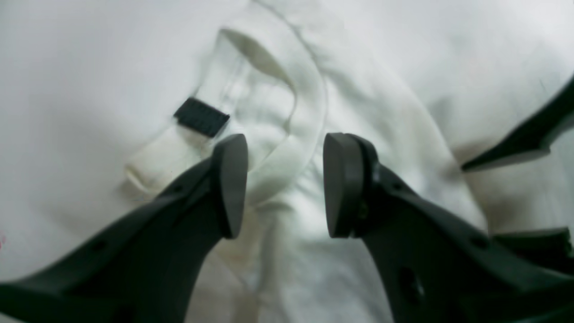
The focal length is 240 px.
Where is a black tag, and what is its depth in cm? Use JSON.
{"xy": [202, 117], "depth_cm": 21.4}
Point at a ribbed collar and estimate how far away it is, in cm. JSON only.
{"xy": [310, 103], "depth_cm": 19.8}
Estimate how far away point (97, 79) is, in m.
0.24
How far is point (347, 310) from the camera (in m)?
0.20
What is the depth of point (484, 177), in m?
0.19
